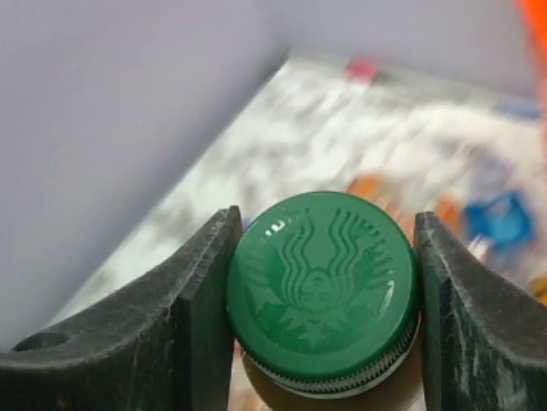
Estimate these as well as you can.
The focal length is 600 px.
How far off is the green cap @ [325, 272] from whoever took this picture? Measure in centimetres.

roughly 13 cm

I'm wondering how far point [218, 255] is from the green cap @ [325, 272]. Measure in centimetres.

roughly 2 cm

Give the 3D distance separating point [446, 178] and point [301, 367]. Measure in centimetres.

roughly 71 cm

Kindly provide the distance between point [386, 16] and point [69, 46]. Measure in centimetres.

roughly 44 cm

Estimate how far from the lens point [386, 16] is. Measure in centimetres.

roughly 86 cm

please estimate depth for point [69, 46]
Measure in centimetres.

roughly 82 cm

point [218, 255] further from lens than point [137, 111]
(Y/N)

N

